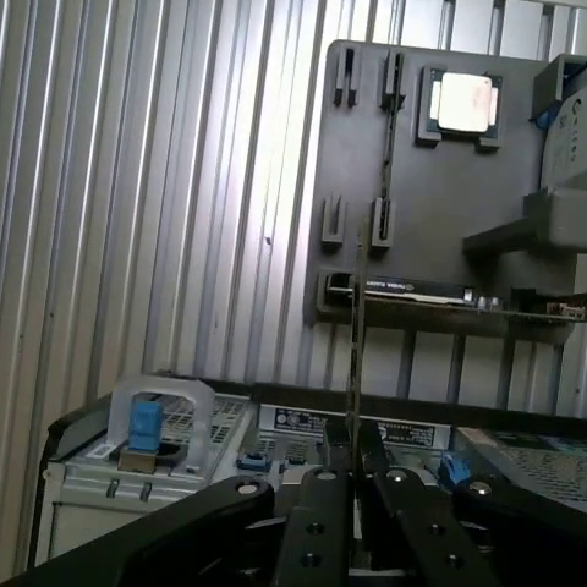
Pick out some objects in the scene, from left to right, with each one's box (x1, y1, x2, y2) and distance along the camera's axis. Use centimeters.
- gray plastic holder: [106, 375, 215, 472]; 23.8 cm
- computer processor: [430, 72, 498, 133]; 35.5 cm

